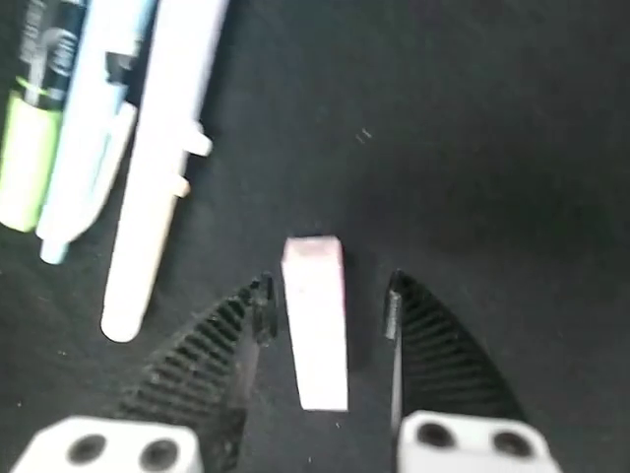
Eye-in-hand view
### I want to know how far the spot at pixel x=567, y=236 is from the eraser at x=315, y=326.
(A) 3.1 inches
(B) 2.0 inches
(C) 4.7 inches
A

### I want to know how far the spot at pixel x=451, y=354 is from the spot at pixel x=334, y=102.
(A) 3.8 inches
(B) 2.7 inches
B

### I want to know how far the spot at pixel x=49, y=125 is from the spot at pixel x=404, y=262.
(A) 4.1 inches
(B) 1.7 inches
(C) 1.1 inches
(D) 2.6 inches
A

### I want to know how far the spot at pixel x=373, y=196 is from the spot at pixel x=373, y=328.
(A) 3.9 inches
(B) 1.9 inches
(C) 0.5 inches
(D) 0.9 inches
B

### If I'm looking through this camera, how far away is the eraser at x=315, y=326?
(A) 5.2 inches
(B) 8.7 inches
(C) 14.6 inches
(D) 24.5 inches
A

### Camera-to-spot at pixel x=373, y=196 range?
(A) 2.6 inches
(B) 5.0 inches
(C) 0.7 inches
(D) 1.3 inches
B

